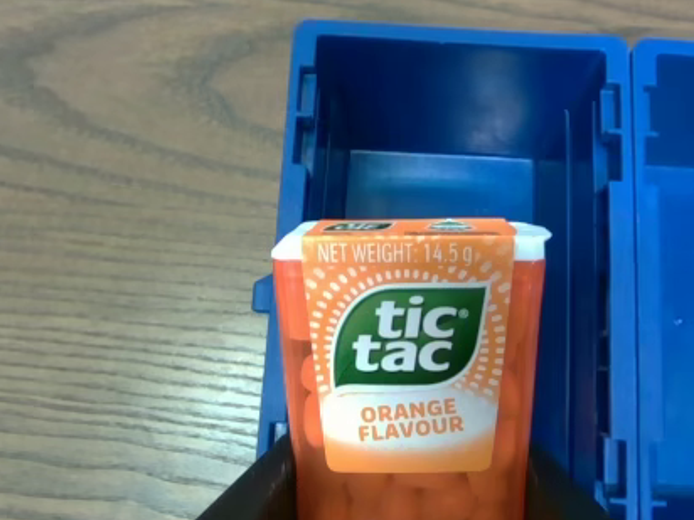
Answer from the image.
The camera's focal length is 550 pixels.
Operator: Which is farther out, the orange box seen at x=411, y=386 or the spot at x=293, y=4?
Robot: The spot at x=293, y=4.
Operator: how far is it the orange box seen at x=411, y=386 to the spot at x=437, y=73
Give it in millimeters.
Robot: 133 mm.
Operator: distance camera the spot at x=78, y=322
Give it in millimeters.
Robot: 240 mm.
